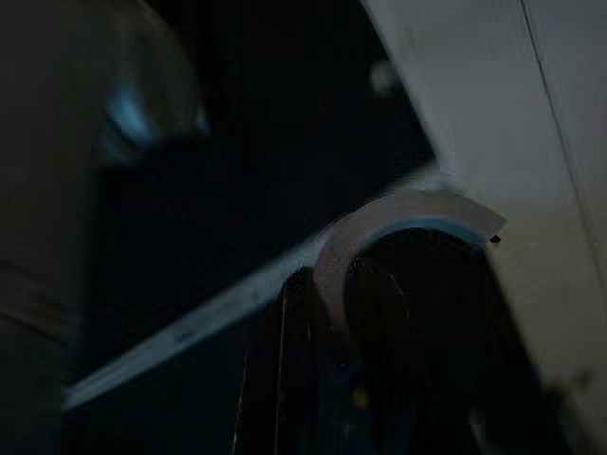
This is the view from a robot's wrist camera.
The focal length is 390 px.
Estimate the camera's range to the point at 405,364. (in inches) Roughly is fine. 3 in.
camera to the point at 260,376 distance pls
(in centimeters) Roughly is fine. 7 cm.
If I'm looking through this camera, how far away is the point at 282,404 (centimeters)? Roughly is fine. 7 cm.
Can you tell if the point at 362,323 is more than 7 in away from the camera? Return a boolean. False
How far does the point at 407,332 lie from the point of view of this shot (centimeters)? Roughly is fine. 8 cm.
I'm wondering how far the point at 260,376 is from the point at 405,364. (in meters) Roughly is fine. 0.03 m.
